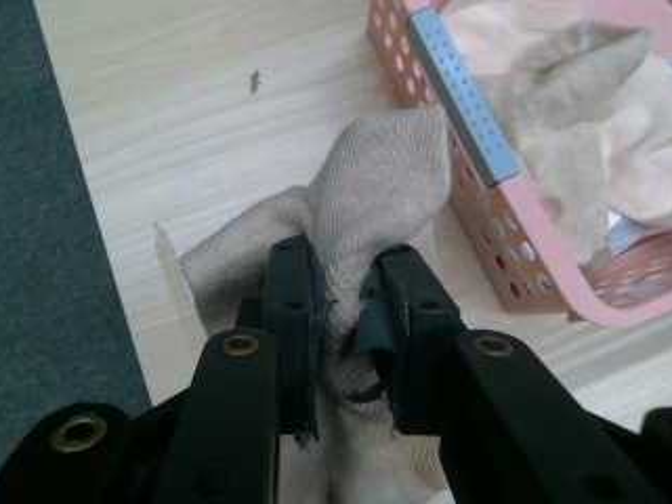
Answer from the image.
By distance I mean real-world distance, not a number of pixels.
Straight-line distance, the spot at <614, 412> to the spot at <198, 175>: 26 cm.
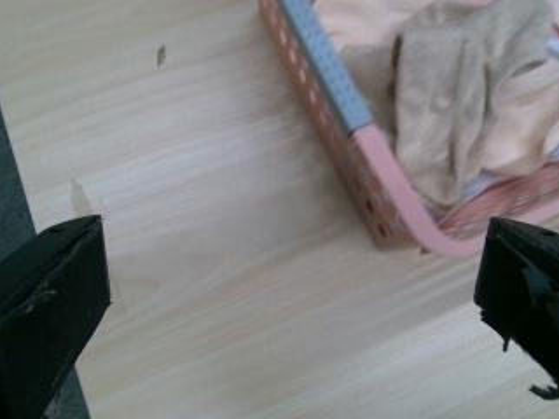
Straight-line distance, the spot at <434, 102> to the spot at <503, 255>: 14 cm.
